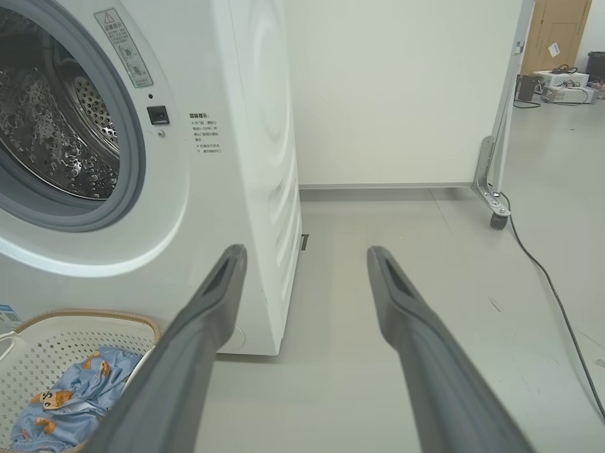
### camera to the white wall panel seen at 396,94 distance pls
approx. 0.910 m

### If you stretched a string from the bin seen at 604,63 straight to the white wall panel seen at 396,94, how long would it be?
approx. 2.524 m

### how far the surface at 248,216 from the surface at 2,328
approx. 0.758 m

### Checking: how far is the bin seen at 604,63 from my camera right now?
approx. 2.285 m

